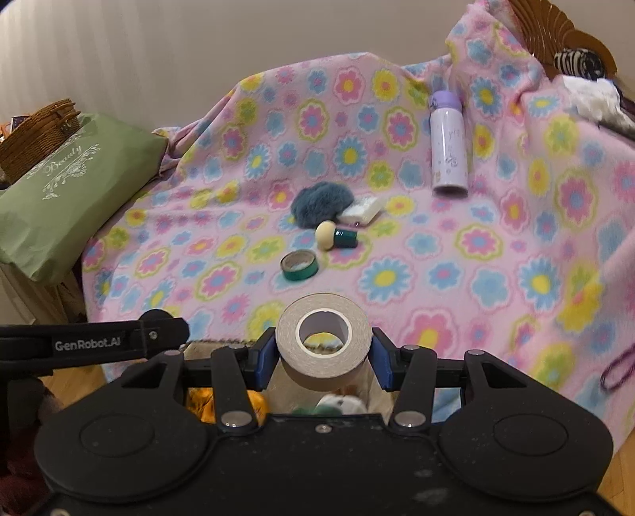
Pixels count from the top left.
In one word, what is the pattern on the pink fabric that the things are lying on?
Floral
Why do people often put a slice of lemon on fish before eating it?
The sour juice brightens the flavour and cuts the fishy taste.
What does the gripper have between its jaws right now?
A beige roll of tape
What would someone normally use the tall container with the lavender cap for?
Carrying a drink
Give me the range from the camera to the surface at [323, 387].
Approx. 12.2 cm.
